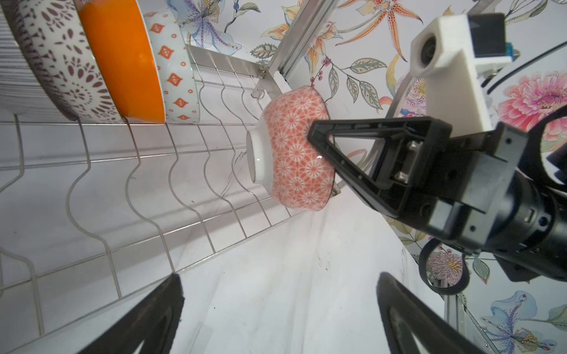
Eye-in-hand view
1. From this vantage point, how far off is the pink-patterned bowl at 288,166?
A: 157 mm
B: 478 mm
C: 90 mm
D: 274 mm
A
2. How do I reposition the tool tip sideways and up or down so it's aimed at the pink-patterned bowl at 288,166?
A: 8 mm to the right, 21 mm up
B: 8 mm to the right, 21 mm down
A
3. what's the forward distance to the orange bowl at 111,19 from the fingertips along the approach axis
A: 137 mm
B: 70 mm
A
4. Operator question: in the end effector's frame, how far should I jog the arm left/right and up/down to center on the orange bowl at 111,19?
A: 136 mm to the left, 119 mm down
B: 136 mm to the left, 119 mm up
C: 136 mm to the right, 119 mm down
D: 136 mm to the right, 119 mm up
B
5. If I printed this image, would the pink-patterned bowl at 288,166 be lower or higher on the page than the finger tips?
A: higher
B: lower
A
